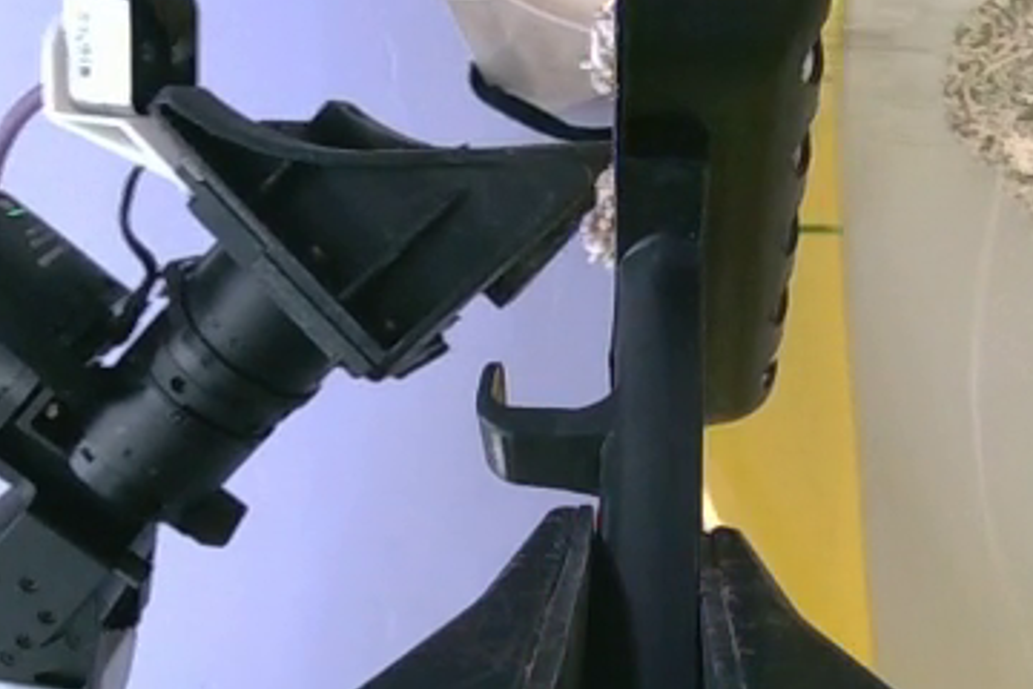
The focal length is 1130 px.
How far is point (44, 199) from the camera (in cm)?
76.2
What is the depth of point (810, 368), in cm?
33.4
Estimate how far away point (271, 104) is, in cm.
78.6
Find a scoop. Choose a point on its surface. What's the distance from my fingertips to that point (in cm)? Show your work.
Where the fingertips would meet: at (643, 548), depth ~ 14.9 cm
Scoop: at (718, 70), depth ~ 14.1 cm
Forward = object depth - fingertip depth = 14.1 - 14.9 = -0.8 cm
Right of the fingertips ~ 1.0 cm
Down from the fingertips ~ -6.1 cm
Straight-line distance = sqrt(forward**2 + right**2 + down**2) = sqrt((-0.8)**2 + 1.0**2 + (-6.1)**2) = 6.2 cm
